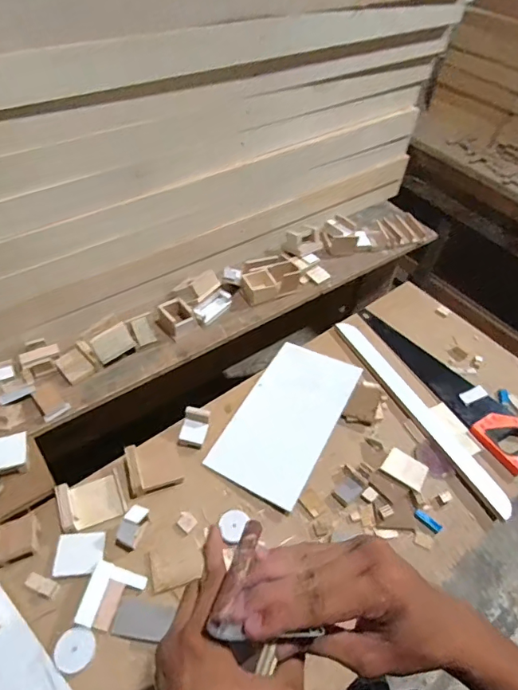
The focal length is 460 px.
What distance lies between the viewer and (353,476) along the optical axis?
83.7 centimetres

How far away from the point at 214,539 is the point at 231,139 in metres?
0.879

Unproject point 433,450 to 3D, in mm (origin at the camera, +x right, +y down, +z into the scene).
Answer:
(335, 203, 880)

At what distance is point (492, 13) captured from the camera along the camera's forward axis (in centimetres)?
206.3

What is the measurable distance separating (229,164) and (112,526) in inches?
30.76

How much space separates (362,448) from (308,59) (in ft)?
2.753

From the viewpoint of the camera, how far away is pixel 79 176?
96.5cm

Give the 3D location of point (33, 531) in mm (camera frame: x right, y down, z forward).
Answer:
(-370, 305, 748)

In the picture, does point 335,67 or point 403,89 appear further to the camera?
point 403,89

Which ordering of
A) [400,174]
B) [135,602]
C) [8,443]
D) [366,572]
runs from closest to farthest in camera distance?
[366,572] → [135,602] → [8,443] → [400,174]

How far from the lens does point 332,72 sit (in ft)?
3.438

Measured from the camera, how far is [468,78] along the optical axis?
6.008ft

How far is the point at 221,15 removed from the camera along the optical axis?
842mm

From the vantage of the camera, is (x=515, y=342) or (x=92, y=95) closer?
(x=92, y=95)

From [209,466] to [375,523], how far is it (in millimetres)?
315

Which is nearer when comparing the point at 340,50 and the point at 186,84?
the point at 186,84

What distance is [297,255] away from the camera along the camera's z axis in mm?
1201

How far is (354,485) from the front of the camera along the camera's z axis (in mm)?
829

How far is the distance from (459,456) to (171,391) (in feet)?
1.983

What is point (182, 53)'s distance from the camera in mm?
896

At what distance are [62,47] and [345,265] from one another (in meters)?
0.800

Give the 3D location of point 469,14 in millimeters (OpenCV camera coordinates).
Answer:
(1007, -1577, 2181)

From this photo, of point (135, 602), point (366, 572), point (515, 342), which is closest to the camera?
point (366, 572)
